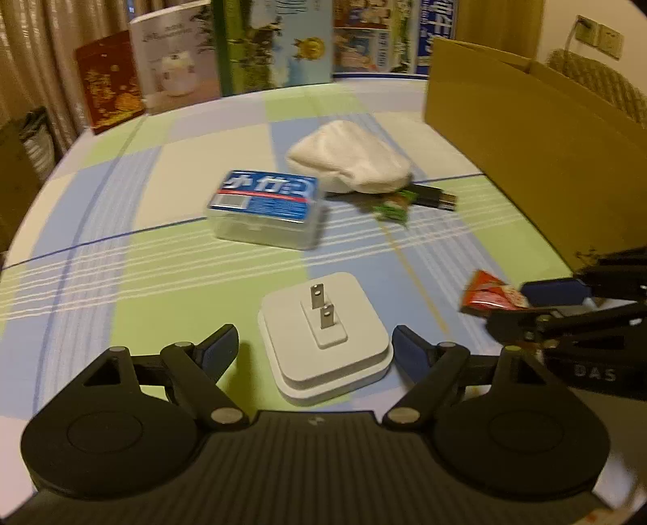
From the camera's point of view, which is nearer: the spot at (406, 101) or the white plug adapter seen at (326, 337)? -> white plug adapter seen at (326, 337)
How far is it from the spot at (380, 19) over to the white plug adapter seen at (326, 337) in cm? -> 59.3
Along the viewing direction, how far away is the spot at (447, 129) in cm? -> 33.9
Estimate the distance that separates the spot at (494, 208) and the spot at (178, 91). Measure in cm. -> 49.9
Can you tell me which is farther away, the spot at (122, 221) or the spot at (298, 235)? -> spot at (122, 221)
